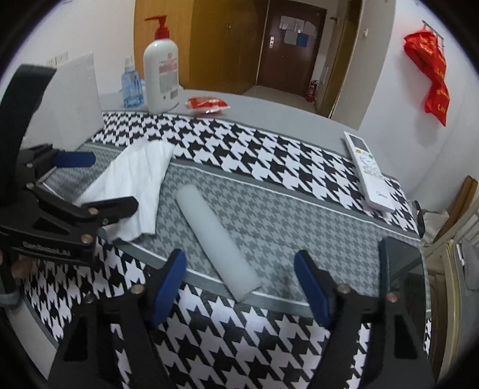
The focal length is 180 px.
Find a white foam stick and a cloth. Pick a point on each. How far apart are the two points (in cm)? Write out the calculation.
White foam stick: pixel (238, 276), depth ≈ 11.8 cm
Cloth: pixel (137, 173), depth ≈ 16.6 cm
Difference in the image plane ≈ 13.2 cm
Depth difference = 16.6 - 11.8 = 4.8 cm
Total distance = √(difference in the image plane² + depth difference²) = √(13.2² + 4.8²) = 14.0 cm
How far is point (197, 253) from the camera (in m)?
0.136
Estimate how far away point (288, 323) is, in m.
0.106
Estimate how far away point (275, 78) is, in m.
2.915
